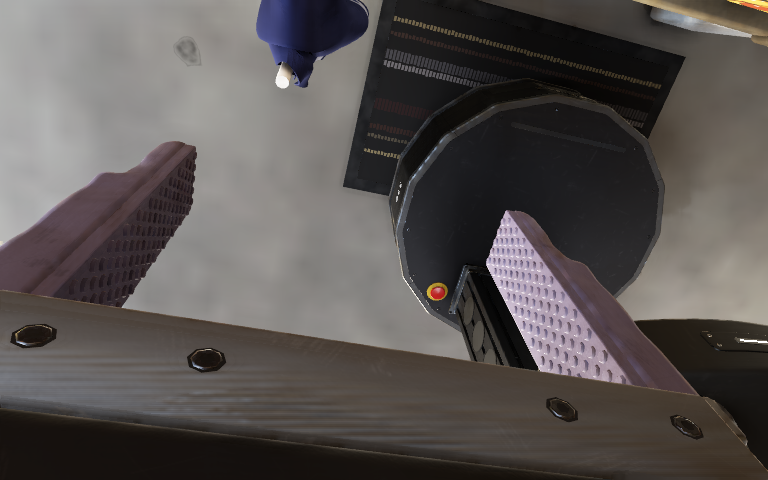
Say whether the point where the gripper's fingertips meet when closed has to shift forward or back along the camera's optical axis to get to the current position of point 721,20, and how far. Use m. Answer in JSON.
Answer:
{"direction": "forward", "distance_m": 0.585}

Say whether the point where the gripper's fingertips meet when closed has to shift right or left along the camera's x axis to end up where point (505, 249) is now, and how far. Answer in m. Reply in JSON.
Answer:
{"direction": "right", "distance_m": 0.055}

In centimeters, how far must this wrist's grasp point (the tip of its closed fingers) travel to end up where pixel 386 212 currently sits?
115.4

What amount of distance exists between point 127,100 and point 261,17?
0.929 meters

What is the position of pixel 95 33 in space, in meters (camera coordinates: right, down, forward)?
(-0.627, -0.449, 1.107)

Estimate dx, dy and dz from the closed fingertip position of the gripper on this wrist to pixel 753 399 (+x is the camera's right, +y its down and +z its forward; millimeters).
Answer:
(335, 151, 261)

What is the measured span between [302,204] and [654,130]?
0.913 meters

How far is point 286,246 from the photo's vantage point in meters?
1.362

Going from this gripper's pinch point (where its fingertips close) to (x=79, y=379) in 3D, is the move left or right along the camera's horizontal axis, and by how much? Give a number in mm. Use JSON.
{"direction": "left", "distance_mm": 23}

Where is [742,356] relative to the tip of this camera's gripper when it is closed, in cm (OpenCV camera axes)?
(32.7, 11.4, 26.3)

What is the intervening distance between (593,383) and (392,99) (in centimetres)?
117.8

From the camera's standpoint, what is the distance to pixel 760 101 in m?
1.273

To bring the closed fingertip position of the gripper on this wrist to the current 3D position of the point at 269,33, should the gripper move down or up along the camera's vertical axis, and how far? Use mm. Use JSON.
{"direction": "up", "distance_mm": 147}

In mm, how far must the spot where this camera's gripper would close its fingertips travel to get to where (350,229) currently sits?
1170

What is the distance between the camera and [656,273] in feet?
4.850

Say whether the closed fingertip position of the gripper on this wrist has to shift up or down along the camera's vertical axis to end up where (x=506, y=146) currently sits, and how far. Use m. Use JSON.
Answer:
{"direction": "up", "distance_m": 0.176}

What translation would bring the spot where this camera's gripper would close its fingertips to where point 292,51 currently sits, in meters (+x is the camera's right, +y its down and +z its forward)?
(-0.057, -0.131, 0.200)

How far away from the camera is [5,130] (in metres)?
1.183

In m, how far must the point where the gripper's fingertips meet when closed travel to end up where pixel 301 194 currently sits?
1.138

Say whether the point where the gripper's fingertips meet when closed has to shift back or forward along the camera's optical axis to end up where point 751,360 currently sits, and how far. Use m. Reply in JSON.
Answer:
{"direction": "forward", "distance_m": 0.259}
